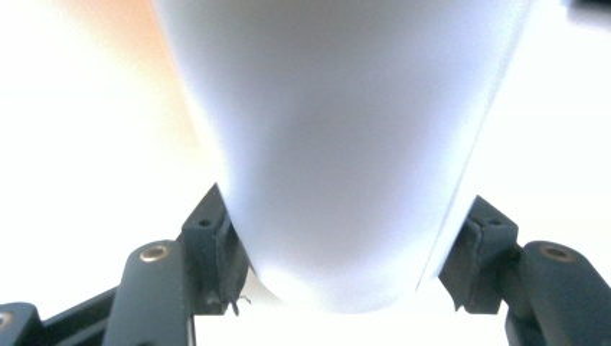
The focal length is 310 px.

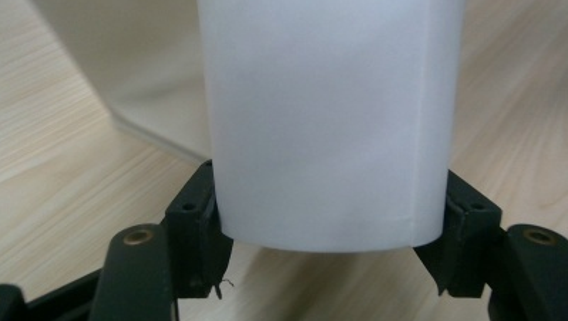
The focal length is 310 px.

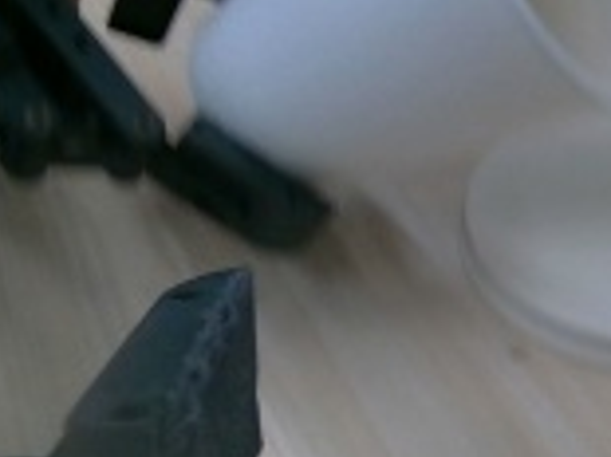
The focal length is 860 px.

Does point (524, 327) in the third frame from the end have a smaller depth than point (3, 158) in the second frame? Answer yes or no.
Yes.
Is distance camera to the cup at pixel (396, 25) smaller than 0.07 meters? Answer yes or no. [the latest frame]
No.
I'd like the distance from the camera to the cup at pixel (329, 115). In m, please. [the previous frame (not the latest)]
0.056 meters.
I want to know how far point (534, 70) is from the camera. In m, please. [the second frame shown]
0.187 meters.
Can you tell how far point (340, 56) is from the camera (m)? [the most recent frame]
0.183 meters.
